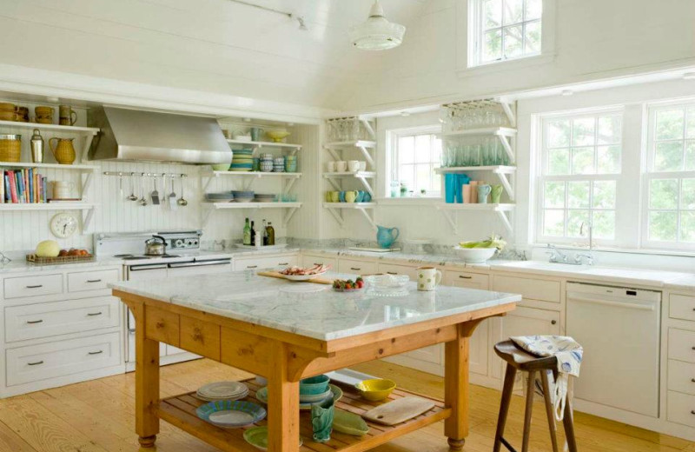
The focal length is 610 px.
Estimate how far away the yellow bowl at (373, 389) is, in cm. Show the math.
Edges: (355, 386), (396, 386)
Real size: about 25.1 cm
Size in the image = 396 - 355 = 41 px
Depth = focal length * real size / size in the image = 610 * 25.1 / 41 = 373.4 cm
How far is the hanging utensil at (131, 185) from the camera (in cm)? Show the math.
Edges: (133, 172), (130, 201)
Real size: about 27.9 cm
Size in the image = sqrt((133 - 130)^2 + (201 - 172)^2) = 29 px
Depth = focal length * real size / size in the image = 610 * 27.9 / 29 = 586.9 cm
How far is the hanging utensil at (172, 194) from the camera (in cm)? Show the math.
Edges: (171, 175), (171, 209)
Real size: about 34.0 cm
Size in the image = 209 - 175 = 34 px
Depth = focal length * real size / size in the image = 610 * 34.0 / 34 = 610.0 cm
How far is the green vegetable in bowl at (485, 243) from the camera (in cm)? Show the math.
Edges: (459, 242), (506, 245)
Real size: about 38.4 cm
Size in the image = sqrt((506 - 459)^2 + (245 - 242)^2) = 47 px
Depth = focal length * real size / size in the image = 610 * 38.4 / 47 = 498.4 cm
